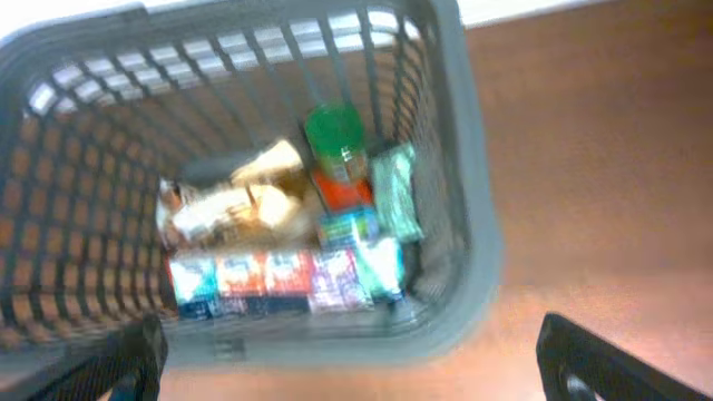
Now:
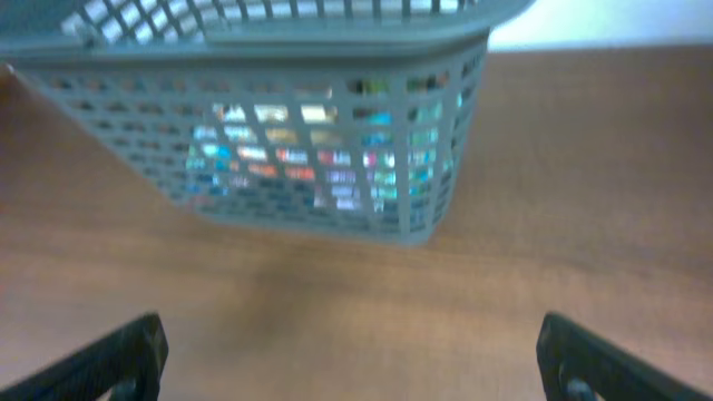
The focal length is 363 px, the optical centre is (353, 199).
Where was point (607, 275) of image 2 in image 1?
[554, 287]
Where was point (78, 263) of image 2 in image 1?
hidden
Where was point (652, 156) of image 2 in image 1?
[583, 155]
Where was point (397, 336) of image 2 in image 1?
[405, 378]
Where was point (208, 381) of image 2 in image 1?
out of view
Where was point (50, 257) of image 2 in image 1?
hidden
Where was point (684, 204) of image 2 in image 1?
[609, 203]
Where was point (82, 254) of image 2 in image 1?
hidden
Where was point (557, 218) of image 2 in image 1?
[512, 240]
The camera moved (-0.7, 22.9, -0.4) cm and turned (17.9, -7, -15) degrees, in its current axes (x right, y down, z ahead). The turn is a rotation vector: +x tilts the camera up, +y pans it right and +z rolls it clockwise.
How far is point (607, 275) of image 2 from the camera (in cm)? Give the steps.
In image 1: (554, 287)
Lens distortion: small
With the camera's turn undone = (554, 287) rotated by (-17.9, 7, 15) degrees = (603, 509)
Shift in y = 509 - 275 = 234 px
Pixels from centre = 509 - 199 = 310 px
Depth = (focal length × move down - pixels from centre × move ahead) / shift = (363 × 22.9 - 310 × (-0.4)) / 234 = (8312.7 - (-124)) / 234 = 8436.7 / 234 = 36.1 cm
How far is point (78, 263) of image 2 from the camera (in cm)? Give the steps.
In image 1: hidden, so can't triangulate
Estimated depth ≈ 47.7 cm
